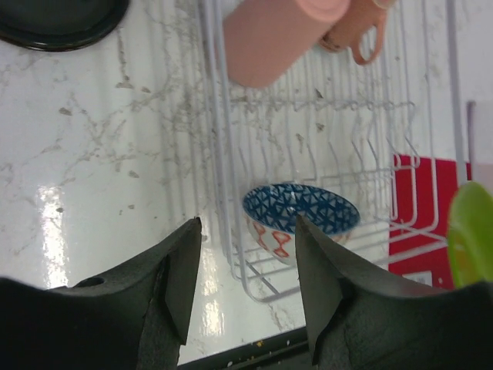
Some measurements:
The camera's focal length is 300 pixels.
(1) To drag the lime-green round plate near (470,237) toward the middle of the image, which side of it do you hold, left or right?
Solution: left
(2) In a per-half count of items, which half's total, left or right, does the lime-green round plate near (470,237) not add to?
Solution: left
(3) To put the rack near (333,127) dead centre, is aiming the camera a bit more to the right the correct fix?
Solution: yes
